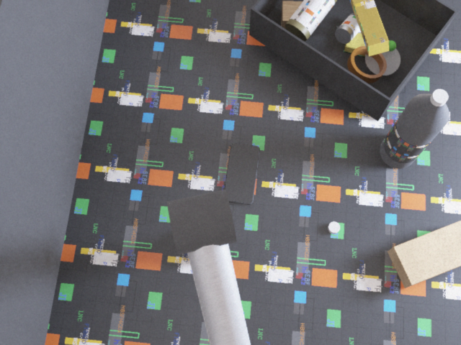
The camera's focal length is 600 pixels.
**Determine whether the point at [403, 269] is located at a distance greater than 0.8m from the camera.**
Yes

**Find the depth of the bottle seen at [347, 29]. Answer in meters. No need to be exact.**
~1.5m

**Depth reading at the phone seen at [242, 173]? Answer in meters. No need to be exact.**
~1.4m

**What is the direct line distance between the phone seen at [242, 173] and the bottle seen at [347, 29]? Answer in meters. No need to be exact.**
~0.4m

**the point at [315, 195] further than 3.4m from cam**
No

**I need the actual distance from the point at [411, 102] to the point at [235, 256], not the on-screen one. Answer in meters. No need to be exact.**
~0.5m

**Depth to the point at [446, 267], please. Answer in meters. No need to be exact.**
~1.3m

